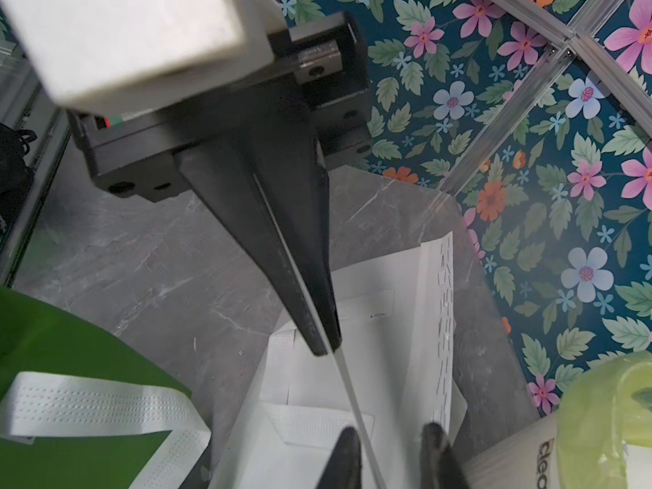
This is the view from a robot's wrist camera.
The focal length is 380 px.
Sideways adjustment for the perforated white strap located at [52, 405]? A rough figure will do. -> 6 inches to the left
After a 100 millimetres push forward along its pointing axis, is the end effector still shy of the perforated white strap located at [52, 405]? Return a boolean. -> False
